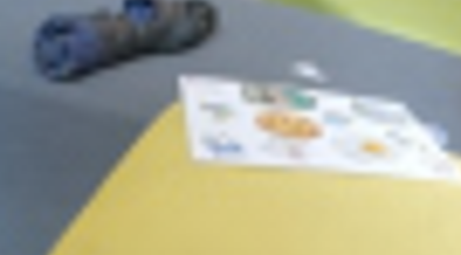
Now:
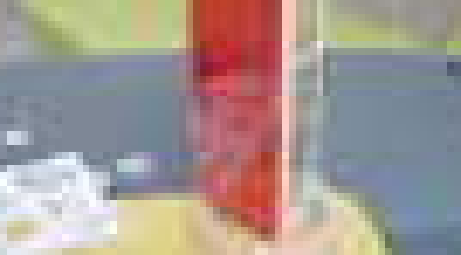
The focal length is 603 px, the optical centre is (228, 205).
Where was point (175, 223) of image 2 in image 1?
out of view
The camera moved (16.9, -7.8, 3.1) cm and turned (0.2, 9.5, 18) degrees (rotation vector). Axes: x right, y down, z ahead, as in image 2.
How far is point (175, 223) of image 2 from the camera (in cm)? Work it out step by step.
Same point in image 1: out of view, so can't triangulate
Estimated depth ~ 42.8 cm
